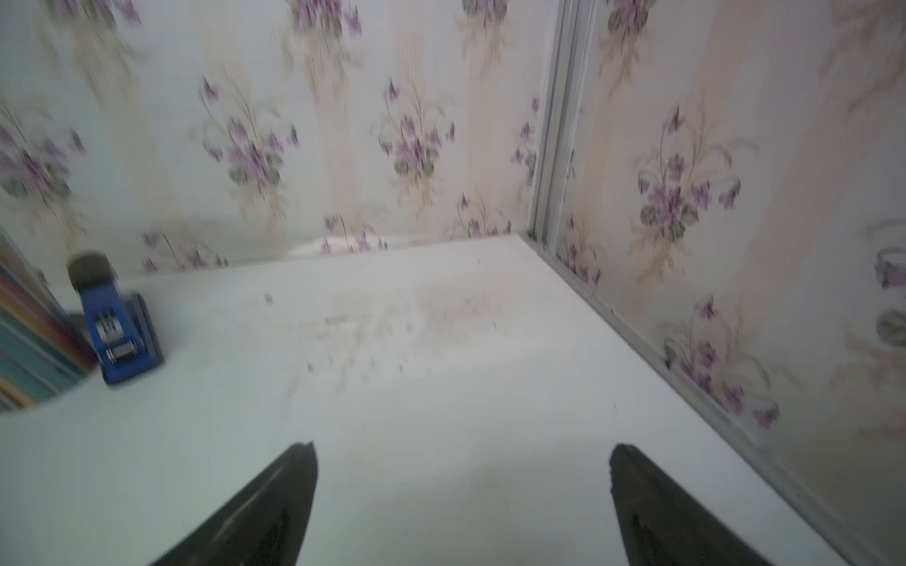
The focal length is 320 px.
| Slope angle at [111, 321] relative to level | 11° |
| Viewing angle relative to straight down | 58° |
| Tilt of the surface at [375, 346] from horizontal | 0° |
